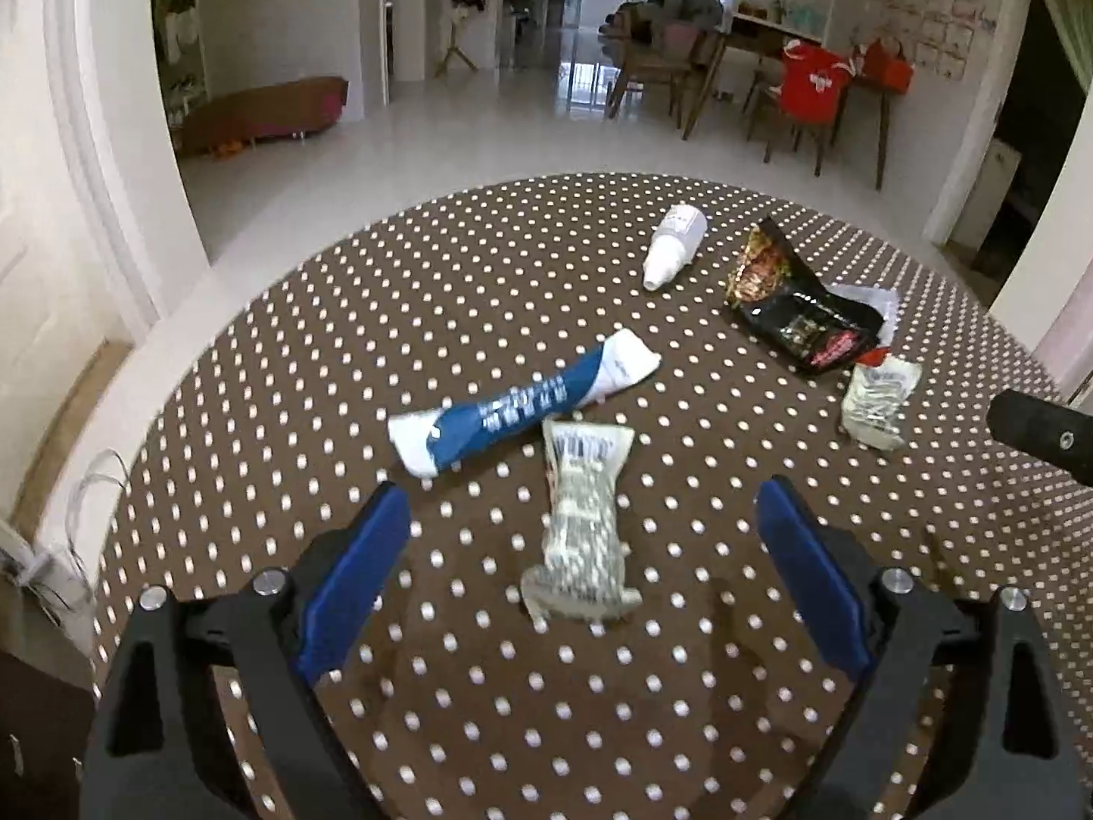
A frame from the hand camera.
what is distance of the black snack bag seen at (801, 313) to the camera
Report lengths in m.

0.19

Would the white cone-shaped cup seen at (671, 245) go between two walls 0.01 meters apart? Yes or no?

No

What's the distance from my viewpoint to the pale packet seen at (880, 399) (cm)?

18

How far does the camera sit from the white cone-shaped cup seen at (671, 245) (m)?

0.22

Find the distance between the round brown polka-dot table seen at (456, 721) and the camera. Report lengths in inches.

4

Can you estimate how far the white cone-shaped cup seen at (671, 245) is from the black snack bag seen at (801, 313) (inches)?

3

